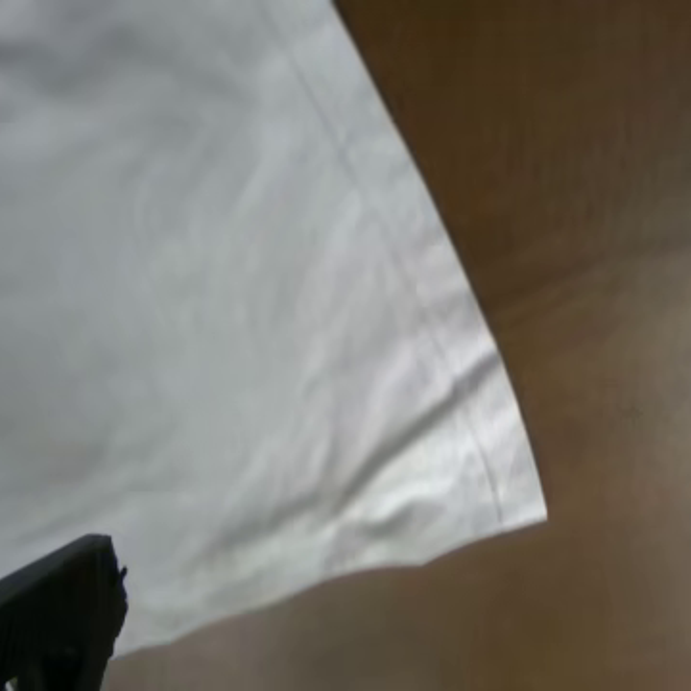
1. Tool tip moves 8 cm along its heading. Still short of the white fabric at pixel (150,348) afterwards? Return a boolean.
true
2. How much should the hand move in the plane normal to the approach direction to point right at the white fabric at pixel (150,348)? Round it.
left: 0.10 m and down: 0.03 m
